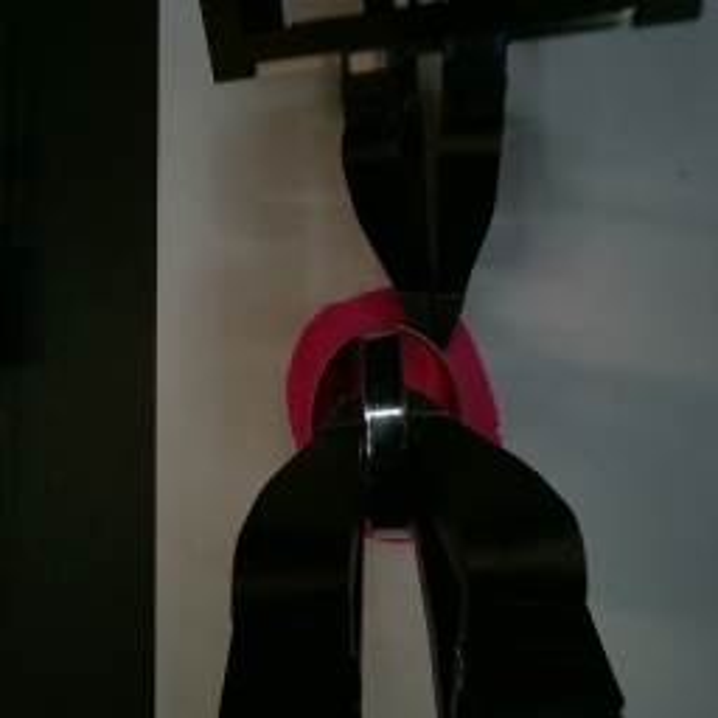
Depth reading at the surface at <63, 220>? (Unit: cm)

That's 22.6 cm.

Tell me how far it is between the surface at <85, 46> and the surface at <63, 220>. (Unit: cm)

roughly 7.0 cm

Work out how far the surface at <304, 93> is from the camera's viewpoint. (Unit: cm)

Roughly 21.0 cm.

